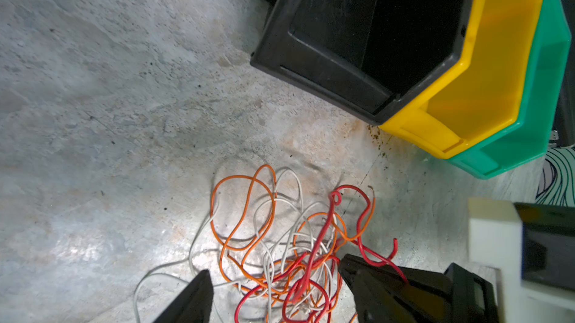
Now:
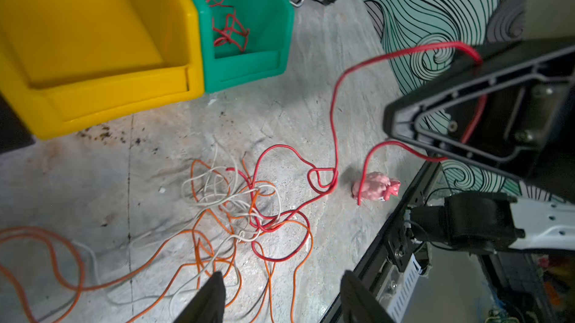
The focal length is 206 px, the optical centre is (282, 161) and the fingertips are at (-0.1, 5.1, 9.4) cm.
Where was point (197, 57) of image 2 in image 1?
[475, 141]
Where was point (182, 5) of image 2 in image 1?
[512, 111]
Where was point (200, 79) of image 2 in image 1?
[457, 152]
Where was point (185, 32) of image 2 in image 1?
[492, 124]
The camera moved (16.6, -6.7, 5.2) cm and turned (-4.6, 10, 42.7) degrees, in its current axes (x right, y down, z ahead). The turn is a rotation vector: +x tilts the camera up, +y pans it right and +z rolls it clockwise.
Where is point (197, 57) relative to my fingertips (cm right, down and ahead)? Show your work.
In image 1: (475, 141)
Lens distortion: small
Without the rotation = (475, 141) rotated by (4.6, -10, -42.7) degrees = (362, 25)
Shift in x = 362 - 197 = 165 px
Pixels from centre = 362 - 282 = 80 px
Depth = (focal length * move right - pixels from centre * move ahead) / shift = (206 * 16.6 - 80 * 5.2) / 165 = (3419.6 - 416) / 165 = 3003.6 / 165 = 18.2 cm
Right of the camera ~ -7.6 cm
Down from the camera ~ -8.6 cm
Offset = (right, down, depth) - fingertips = (-7.6, -8.6, 18.2) - (-0.1, 5.1, 9.4) = (-7.5, -13.7, 8.8) cm
Would the fingertips close on that exact spot? no
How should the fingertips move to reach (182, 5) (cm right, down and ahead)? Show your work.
In image 1: (512, 111)
Lens distortion: small
Without the rotation = (512, 111) rotated by (4.6, -10, -42.7) degrees = (368, -18)
Shift in x = 368 - 182 = 186 px
Pixels from centre = 368 - 282 = 86 px
Depth = (focal length * move right - pixels from centre * move ahead) / shift = (206 * 16.6 - 86 * 5.2) / 186 = (3419.6 - 447.2) / 186 = 2972.4 / 186 = 16.0 cm
Right of the camera ~ -7.8 cm
Down from the camera ~ -11.4 cm
Offset = (right, down, depth) - fingertips = (-7.8, -11.4, 16.0) - (-0.1, 5.1, 9.4) = (-7.7, -16.5, 6.6) cm
Would the fingertips close on that exact spot? no
